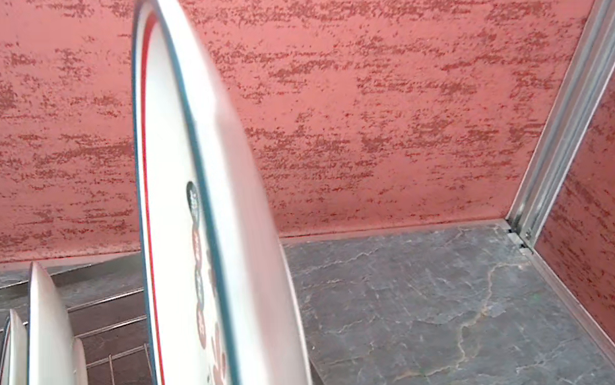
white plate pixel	[220, 287]
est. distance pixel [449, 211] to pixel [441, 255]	9.1 cm
